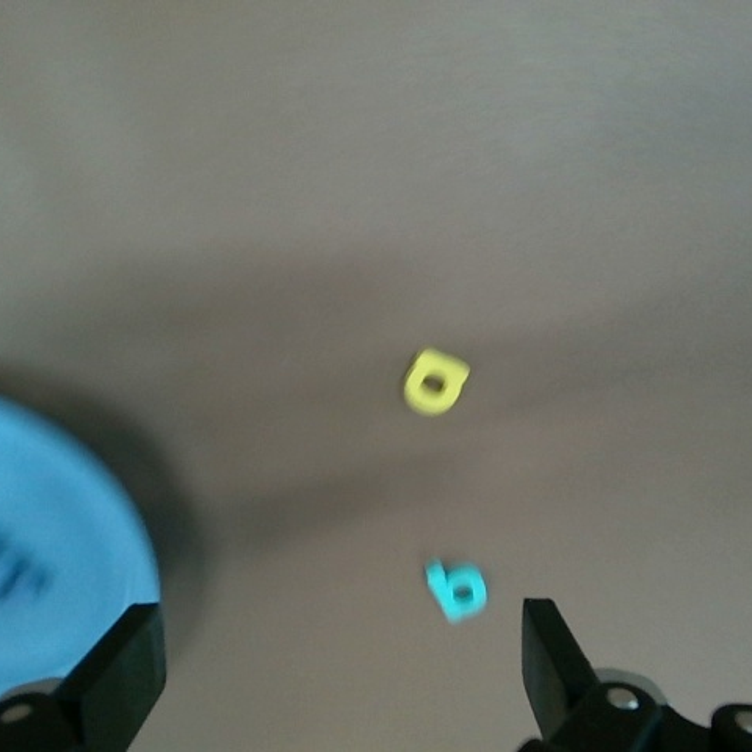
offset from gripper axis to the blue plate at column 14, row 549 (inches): 6.4 left and 1.0 down
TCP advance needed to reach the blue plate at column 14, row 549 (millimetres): 116
